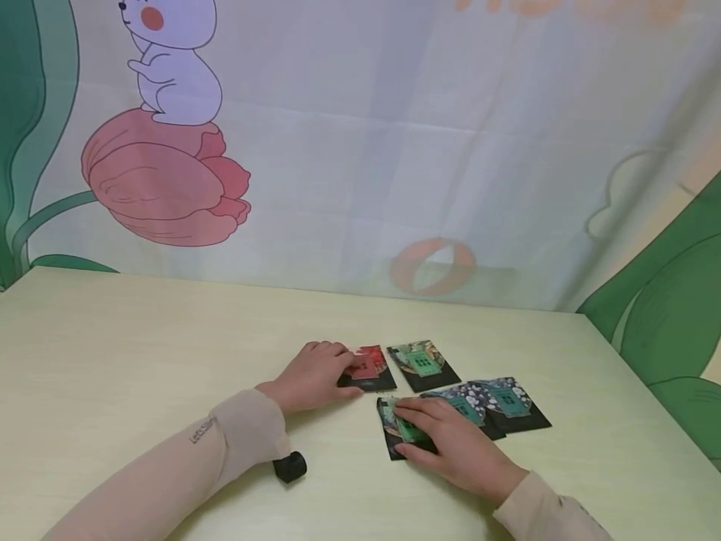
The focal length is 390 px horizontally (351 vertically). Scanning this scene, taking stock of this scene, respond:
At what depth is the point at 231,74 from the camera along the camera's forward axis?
46.6 cm

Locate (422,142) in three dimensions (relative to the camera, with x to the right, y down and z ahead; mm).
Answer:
(83, -191, 532)

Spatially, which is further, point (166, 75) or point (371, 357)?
point (371, 357)

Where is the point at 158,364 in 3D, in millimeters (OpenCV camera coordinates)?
(-261, 135, 484)

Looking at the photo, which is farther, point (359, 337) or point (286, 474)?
point (359, 337)

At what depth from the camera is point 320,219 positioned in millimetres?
600

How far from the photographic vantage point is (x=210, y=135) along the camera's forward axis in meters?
0.51

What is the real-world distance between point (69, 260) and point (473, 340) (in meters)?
0.71

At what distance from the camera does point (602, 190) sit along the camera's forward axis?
1.995 feet

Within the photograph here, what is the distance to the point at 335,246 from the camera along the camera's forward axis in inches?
25.03

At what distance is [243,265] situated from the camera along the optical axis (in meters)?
0.65

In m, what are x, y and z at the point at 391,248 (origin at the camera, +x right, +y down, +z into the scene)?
(0.050, -0.041, 0.640)

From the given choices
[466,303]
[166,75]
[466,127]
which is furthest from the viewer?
[466,303]

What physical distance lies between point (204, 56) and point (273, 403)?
449 mm

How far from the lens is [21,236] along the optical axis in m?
0.58

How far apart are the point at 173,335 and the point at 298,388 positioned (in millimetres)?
225

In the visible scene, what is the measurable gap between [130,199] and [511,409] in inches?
25.14

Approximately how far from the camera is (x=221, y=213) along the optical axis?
1.907 ft

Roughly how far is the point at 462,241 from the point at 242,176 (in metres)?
0.36

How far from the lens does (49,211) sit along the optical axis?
22.56 inches

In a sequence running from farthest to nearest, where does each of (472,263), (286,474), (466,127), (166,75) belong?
(472,263) → (466,127) → (166,75) → (286,474)

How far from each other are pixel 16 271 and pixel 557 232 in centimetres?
87.8

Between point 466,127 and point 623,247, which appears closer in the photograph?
point 466,127
